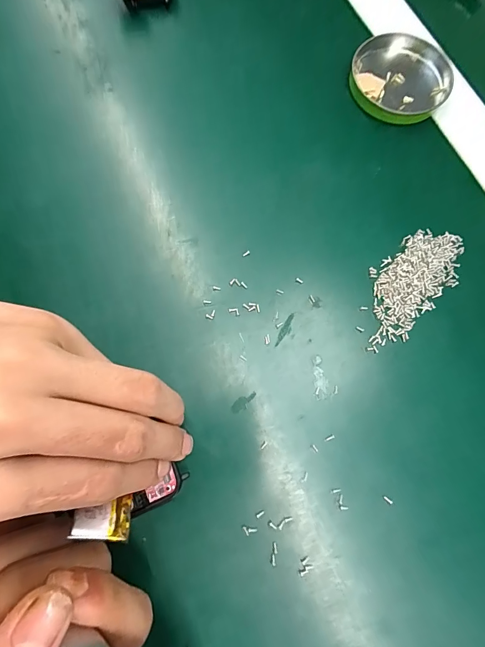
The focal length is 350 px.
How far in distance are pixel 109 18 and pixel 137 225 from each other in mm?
156

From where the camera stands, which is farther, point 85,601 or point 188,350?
point 188,350

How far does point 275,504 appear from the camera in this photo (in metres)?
0.175

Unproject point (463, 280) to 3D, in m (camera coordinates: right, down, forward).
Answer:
(0.130, -0.025, 0.208)

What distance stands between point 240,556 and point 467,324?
0.176 meters

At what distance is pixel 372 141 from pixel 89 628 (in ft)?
0.943

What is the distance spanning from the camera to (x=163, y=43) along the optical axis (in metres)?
0.247

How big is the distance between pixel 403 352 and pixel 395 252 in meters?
0.060

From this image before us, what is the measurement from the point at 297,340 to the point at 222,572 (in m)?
0.120

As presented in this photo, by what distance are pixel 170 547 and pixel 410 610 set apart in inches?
4.70

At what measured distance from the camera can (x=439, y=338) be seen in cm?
20.0

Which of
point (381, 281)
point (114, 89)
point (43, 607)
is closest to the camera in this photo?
point (43, 607)

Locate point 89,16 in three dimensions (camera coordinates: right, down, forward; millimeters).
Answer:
(-106, -212, 243)

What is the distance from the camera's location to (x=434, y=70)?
0.799 ft

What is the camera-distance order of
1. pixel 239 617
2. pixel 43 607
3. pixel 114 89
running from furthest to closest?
pixel 114 89 → pixel 239 617 → pixel 43 607

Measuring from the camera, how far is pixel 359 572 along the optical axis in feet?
0.563

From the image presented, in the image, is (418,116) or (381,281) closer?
(381,281)

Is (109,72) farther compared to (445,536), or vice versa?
(109,72)

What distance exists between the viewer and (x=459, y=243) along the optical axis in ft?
0.698

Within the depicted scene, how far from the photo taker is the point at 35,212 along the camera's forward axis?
0.211m

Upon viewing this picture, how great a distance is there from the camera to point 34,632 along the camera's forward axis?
104 mm

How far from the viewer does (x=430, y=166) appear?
23.2 cm

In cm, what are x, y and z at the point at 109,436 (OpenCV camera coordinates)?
(-4.7, 3.9, 12.3)
